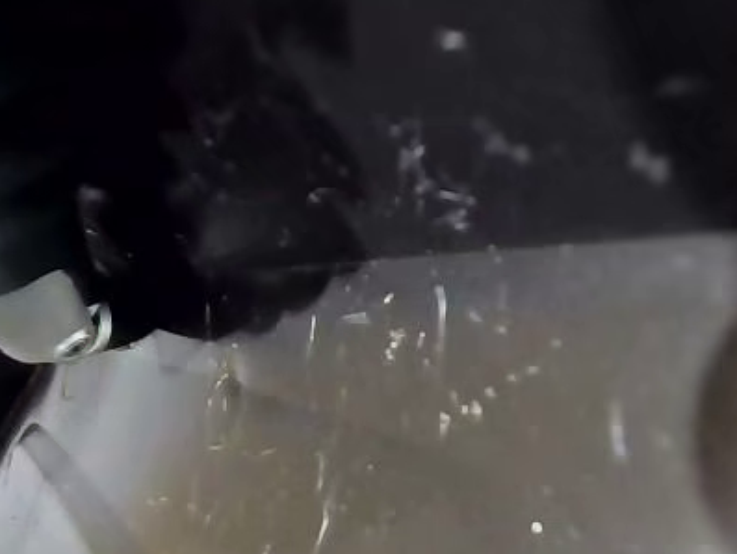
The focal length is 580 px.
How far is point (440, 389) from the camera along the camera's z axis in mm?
65

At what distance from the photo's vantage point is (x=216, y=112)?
0.075 meters

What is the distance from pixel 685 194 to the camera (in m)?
0.057

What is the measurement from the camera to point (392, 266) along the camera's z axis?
0.078m

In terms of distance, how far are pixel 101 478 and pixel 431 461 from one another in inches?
2.85

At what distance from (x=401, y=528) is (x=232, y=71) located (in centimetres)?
5.5

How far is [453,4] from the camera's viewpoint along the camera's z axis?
59 millimetres

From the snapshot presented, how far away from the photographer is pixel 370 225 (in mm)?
78

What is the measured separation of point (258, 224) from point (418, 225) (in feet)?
0.085

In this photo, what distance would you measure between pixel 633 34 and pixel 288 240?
5.0 centimetres

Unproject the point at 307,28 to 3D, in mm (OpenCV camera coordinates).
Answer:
(-7, -27, 64)

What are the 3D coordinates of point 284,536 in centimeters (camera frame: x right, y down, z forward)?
(-1.1, 3.3, 7.2)

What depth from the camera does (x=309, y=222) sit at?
3.25 inches

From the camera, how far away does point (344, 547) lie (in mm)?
65

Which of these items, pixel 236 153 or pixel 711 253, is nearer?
pixel 711 253

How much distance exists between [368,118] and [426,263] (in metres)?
0.019

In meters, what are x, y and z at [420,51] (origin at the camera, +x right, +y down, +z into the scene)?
(0.005, -0.023, 0.062)

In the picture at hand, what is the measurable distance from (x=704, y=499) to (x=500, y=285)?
0.028m

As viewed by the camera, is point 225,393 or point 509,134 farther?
point 225,393

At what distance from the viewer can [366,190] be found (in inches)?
2.96

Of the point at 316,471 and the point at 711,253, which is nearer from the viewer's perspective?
the point at 711,253
